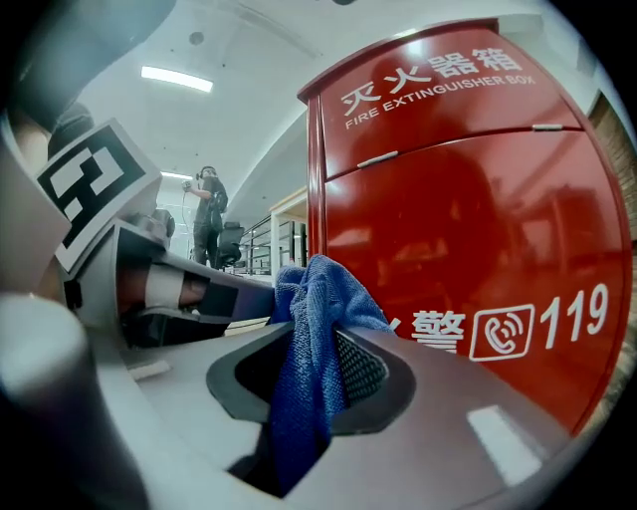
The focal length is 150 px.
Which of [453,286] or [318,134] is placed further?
[318,134]

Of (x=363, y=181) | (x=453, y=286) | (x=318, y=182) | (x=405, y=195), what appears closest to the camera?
(x=453, y=286)

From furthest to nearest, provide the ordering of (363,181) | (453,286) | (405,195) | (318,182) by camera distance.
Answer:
(318,182), (363,181), (405,195), (453,286)

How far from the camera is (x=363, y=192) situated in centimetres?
12.4

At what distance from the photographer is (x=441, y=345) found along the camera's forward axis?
0.249 ft

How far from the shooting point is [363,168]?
125 millimetres

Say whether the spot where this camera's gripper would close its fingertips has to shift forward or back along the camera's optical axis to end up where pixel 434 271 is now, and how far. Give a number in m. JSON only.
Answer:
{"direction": "back", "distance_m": 0.020}

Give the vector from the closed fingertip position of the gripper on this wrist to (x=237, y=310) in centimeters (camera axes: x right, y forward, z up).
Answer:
(-4.8, -1.2, 1.2)

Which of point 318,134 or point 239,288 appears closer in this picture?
point 239,288

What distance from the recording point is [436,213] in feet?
0.286

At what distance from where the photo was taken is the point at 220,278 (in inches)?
3.37

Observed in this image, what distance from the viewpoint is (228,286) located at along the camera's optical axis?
0.089 m

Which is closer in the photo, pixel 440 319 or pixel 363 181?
pixel 440 319

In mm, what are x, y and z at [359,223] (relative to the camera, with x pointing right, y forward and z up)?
(38, 125, 24)

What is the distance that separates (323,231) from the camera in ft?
0.487

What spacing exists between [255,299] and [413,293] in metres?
0.118

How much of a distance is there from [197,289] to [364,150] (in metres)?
0.174

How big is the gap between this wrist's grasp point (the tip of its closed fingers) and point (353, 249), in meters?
0.071

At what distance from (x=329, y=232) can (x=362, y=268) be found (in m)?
0.047

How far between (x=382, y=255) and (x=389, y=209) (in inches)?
1.44

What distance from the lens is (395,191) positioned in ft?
0.350

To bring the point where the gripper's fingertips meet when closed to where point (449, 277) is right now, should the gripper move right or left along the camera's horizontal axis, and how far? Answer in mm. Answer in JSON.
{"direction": "right", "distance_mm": 95}

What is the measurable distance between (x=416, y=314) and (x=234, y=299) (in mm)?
128

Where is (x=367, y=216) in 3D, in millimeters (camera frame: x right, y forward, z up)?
(44, 121, 29)

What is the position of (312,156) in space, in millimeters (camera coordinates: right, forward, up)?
(-5, 169, 118)

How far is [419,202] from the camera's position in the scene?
3.74 inches

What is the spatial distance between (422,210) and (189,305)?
0.550ft
